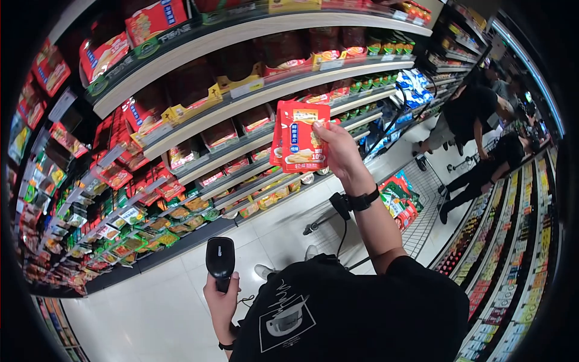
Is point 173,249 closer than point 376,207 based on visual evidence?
No

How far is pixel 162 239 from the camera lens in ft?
3.437

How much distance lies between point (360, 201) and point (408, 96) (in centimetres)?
99.7

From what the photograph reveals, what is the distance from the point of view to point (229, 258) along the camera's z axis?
0.357 meters

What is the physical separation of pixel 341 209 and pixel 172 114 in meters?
0.483

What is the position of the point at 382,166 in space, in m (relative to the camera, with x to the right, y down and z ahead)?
(1.097, -0.176, 1.974)

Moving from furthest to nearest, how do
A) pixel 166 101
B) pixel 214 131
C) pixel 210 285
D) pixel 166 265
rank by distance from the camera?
pixel 166 265
pixel 214 131
pixel 166 101
pixel 210 285

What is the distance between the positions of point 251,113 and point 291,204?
1.082 meters

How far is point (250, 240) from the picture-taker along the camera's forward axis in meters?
1.502

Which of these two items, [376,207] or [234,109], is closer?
[376,207]

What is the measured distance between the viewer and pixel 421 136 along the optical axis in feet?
6.855

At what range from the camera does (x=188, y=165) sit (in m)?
0.592

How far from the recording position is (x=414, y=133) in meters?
2.135

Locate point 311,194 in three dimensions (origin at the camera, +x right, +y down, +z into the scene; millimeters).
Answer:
(195, 108, 1615)

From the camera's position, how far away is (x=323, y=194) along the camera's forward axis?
161.1 cm

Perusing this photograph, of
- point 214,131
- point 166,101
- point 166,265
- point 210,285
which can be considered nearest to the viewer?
point 210,285

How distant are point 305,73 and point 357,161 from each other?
33.0 centimetres

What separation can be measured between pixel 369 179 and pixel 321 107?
195mm

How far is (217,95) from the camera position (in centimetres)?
41.4

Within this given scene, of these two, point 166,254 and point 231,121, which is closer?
point 231,121

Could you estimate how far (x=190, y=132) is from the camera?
0.435 metres

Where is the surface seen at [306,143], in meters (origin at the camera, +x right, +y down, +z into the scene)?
(0.039, -0.087, 0.412)

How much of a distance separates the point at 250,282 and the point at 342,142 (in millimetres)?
1357
